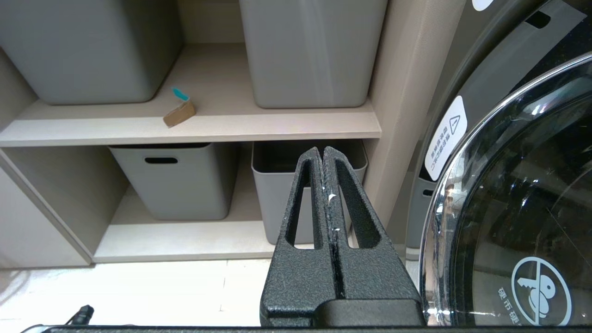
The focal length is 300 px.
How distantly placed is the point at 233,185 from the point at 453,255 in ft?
2.332

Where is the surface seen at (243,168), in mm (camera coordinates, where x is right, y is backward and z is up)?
(-175, -1012, -3)

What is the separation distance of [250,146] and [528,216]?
35.68 inches

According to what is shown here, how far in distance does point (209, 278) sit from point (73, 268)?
38.1 centimetres

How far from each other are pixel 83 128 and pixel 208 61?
1.063 ft

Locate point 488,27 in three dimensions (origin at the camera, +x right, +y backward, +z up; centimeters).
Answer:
(17.5, -26.3, 12.6)

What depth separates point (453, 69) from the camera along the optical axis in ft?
1.061

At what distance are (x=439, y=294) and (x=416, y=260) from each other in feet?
0.174

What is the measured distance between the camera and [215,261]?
2.718ft

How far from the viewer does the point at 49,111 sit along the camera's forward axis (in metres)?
0.601

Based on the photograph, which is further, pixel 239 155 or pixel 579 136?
pixel 239 155

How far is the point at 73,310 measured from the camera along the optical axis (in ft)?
2.407

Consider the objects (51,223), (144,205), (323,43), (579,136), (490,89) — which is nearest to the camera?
(579,136)

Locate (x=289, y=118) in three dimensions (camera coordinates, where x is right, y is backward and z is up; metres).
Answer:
(-0.011, -0.583, 0.096)

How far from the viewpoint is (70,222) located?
0.707 metres

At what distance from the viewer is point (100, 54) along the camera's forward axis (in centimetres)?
53.9

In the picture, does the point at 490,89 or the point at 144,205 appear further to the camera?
the point at 144,205

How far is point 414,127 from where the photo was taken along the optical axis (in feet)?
1.544

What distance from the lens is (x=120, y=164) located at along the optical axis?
71.2cm

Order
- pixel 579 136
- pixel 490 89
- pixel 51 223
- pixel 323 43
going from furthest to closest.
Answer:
pixel 51 223, pixel 323 43, pixel 490 89, pixel 579 136

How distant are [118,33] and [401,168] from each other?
1.826 ft

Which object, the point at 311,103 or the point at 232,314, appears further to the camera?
the point at 232,314

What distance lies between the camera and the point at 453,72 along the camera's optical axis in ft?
1.070
